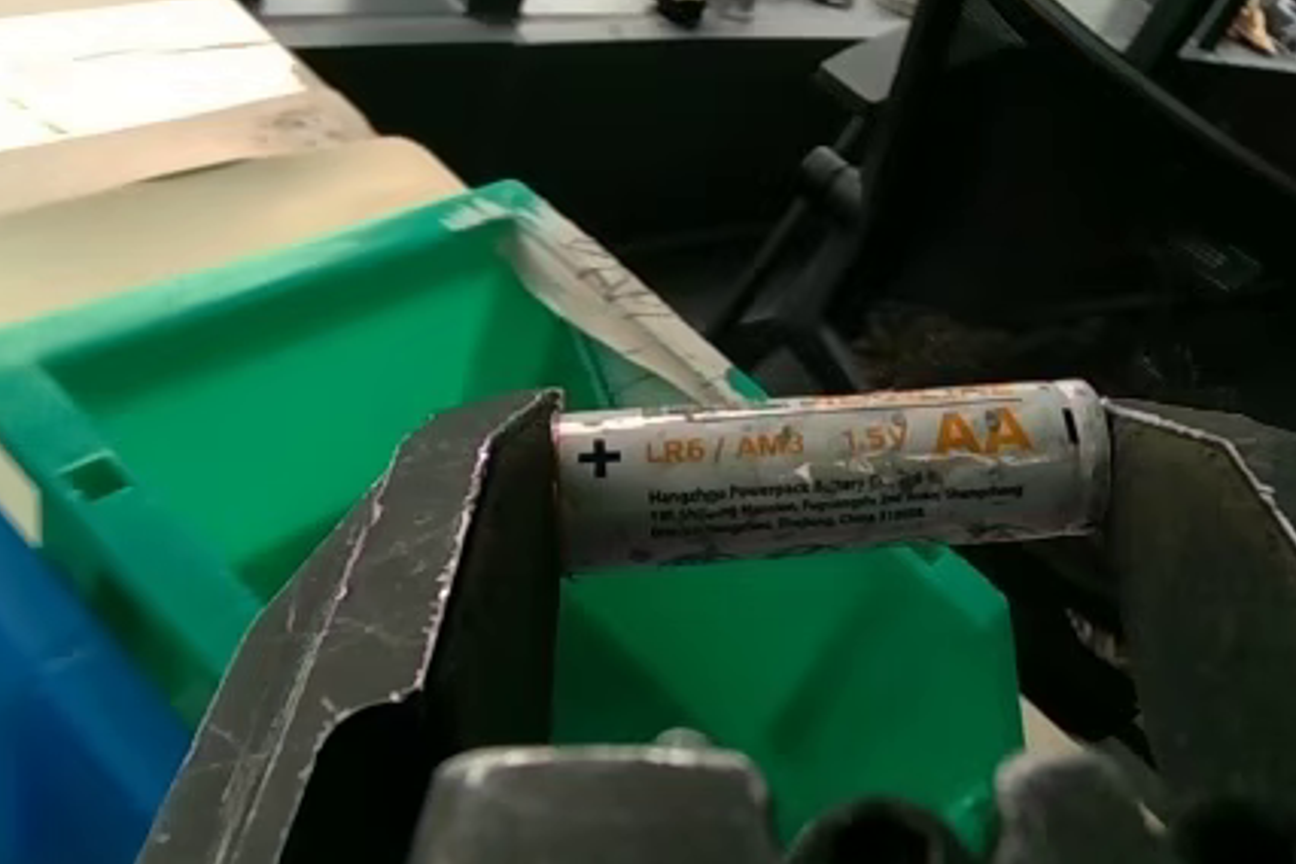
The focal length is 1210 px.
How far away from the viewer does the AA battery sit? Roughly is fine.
~10 cm

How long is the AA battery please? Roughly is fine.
~5 cm

